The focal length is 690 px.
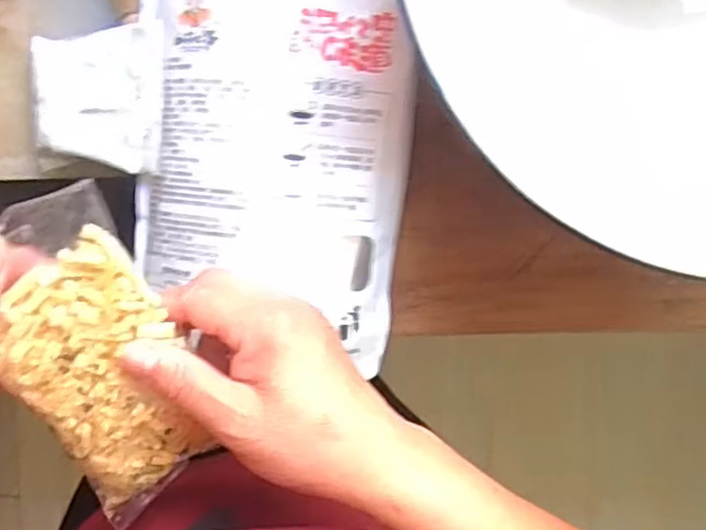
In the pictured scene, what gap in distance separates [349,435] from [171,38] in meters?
0.229

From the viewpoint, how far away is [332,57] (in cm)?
35.3

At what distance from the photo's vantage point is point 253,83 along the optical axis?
350 mm

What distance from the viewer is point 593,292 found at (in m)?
0.439

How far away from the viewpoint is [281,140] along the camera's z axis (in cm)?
35.8

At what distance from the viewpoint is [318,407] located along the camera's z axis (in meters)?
0.273

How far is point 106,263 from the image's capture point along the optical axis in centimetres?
27.3

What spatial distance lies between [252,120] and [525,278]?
199mm

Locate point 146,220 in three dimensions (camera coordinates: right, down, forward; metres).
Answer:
(-0.121, -0.026, 0.392)

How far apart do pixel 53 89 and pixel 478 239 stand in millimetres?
272

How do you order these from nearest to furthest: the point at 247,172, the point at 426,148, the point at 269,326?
the point at 269,326, the point at 247,172, the point at 426,148

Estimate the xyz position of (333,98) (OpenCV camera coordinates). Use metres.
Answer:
(-0.010, -0.088, 0.360)

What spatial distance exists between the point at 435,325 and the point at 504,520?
16.6 centimetres

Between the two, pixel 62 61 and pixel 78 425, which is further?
pixel 62 61

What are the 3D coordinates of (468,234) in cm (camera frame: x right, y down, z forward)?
(7.1, -1.9, 42.8)

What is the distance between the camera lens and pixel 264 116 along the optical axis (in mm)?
352

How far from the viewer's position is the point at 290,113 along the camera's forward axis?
35.5 centimetres

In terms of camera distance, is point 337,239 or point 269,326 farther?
point 337,239

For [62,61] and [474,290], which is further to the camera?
[474,290]

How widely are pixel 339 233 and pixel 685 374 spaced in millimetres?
1270

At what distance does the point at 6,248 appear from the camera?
0.842 feet

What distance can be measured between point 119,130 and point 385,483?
24.3 cm

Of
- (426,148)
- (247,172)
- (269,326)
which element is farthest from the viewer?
(426,148)
